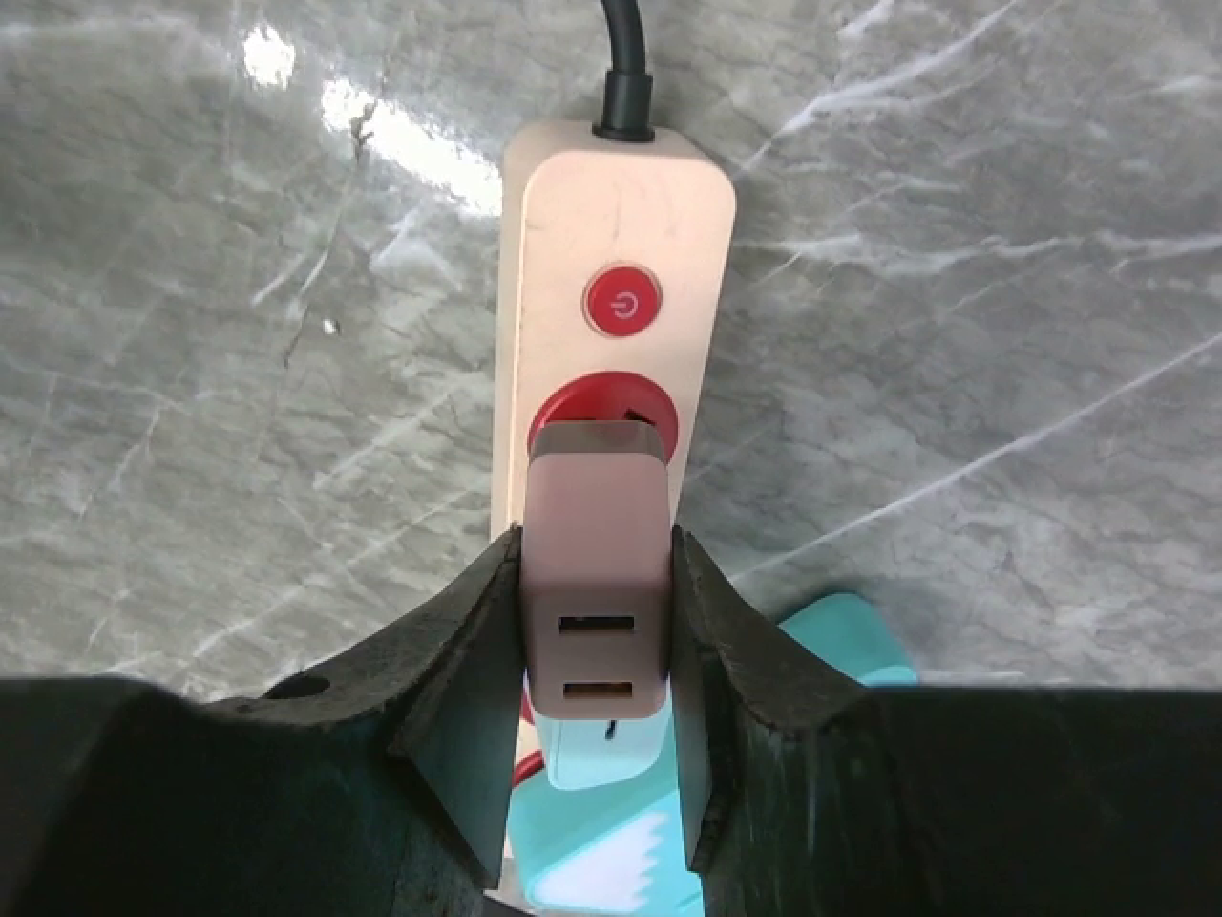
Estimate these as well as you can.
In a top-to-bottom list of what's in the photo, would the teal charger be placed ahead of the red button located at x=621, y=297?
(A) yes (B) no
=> (B)
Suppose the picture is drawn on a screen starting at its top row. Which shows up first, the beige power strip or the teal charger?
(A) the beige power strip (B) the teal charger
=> (A)
